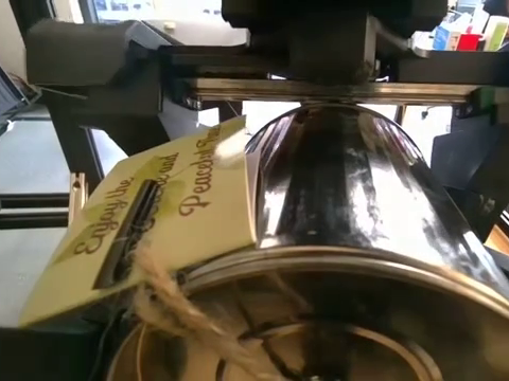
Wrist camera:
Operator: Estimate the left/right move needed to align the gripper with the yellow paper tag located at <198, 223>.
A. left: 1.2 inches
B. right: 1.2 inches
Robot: A
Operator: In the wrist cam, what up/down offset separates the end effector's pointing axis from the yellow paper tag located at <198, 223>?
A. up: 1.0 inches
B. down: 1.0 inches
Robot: A
